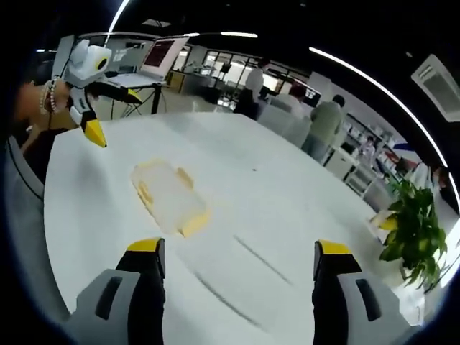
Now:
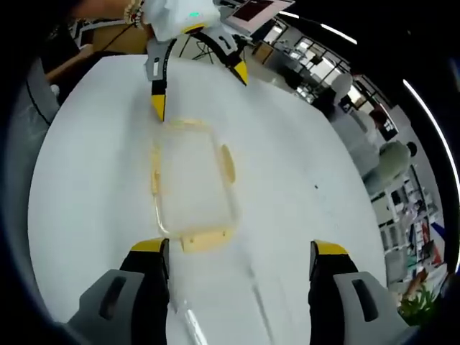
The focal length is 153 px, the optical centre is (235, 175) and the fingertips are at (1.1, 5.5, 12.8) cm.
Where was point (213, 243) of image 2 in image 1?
[199, 225]
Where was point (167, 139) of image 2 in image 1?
[140, 176]
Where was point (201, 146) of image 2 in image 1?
[164, 174]
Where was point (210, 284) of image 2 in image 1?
[212, 251]
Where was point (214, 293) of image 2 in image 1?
[218, 256]
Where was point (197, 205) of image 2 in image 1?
[178, 207]
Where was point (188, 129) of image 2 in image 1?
[151, 166]
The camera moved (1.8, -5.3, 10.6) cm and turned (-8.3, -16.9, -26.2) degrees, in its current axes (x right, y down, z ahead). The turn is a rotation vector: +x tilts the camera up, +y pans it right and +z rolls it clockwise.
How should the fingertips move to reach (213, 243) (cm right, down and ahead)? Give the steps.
Match in image 1: (199, 225)
Lens distortion: too large to triangulate
Depth ~ 17.2 cm
Right of the camera ~ -2.8 cm
Down from the camera ~ 8.3 cm
Offset = (right, down, depth) - fingertips = (-2.8, 8.3, 17.2) - (1.1, 5.5, 12.8) = (-3.9, 2.8, 4.4) cm
Is that point where the fingertips would close? no
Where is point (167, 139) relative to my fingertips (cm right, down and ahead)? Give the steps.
Match in image 1: (140, 176)
Lens distortion: too large to triangulate
Depth ~ 21.3 cm
Right of the camera ~ -10.5 cm
Down from the camera ~ -5.5 cm
Offset = (right, down, depth) - fingertips = (-10.5, -5.5, 21.3) - (1.1, 5.5, 12.8) = (-11.6, -11.0, 8.5) cm
Is that point where the fingertips would close? no
